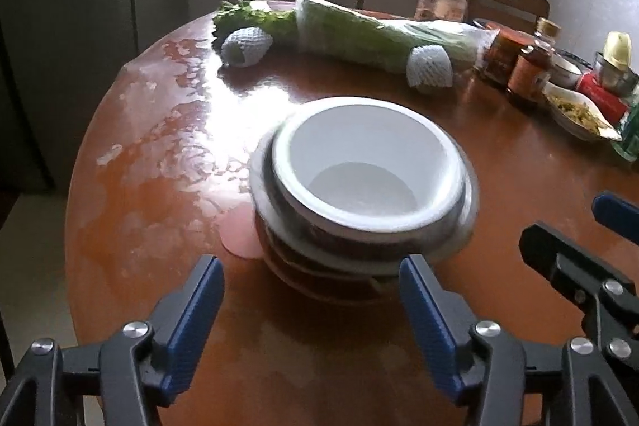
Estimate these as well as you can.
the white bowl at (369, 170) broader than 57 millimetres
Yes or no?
Yes.
